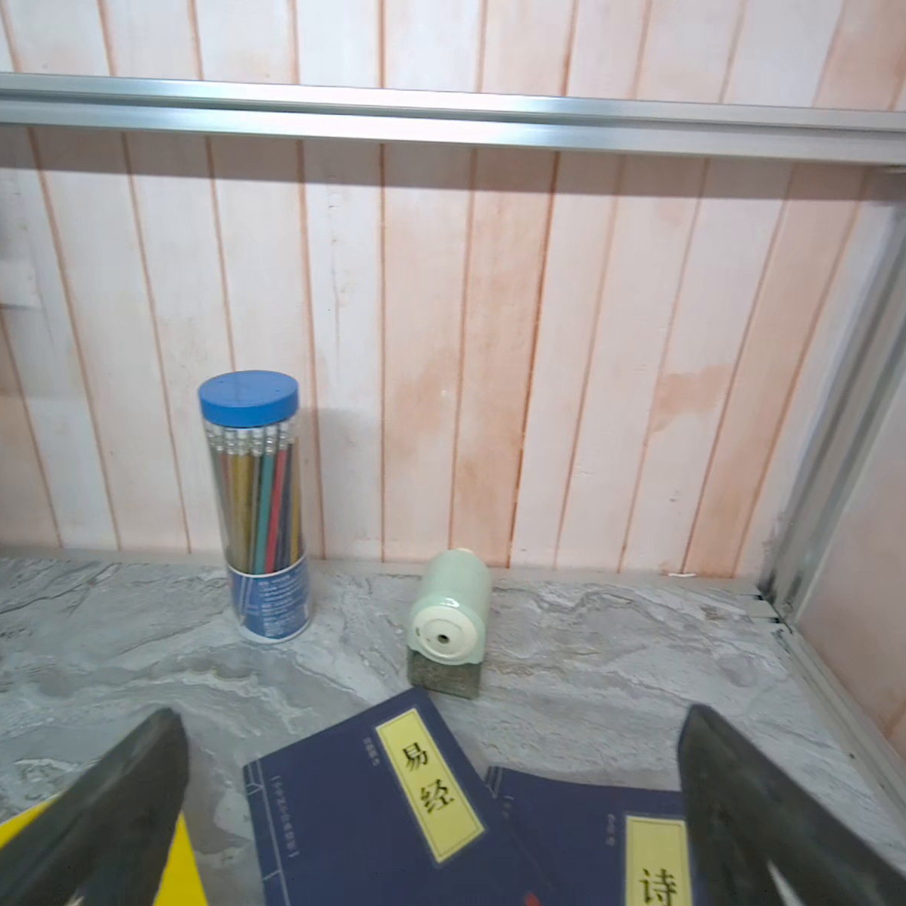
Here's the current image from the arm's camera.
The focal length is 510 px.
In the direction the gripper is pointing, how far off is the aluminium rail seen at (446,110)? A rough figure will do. Looks like 0.34 m.
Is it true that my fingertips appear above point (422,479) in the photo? No.
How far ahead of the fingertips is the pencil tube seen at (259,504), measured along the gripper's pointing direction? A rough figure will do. I'd say 0.25 m.
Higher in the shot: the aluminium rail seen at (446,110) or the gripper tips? The aluminium rail seen at (446,110) is higher in the shot.
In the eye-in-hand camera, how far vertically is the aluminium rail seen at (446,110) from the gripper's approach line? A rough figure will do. Looks like 0.13 m up.
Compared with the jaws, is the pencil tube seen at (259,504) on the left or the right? Hmm, left.
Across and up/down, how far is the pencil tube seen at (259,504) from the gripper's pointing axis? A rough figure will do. You'd move 0.13 m left and 0.11 m down.
